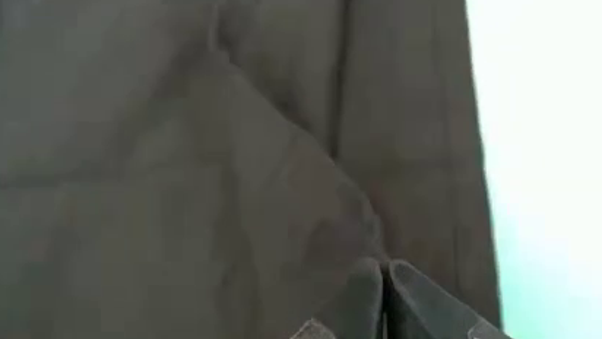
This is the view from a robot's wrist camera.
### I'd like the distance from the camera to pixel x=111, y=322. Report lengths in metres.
approx. 0.179 m

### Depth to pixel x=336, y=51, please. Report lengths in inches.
approx. 8.0 in

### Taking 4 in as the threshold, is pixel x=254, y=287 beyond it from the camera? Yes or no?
yes

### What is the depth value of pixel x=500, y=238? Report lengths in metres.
approx. 0.172 m

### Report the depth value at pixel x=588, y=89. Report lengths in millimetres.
approx. 186 mm

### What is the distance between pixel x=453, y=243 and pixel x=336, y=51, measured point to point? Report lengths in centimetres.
approx. 9.3 cm

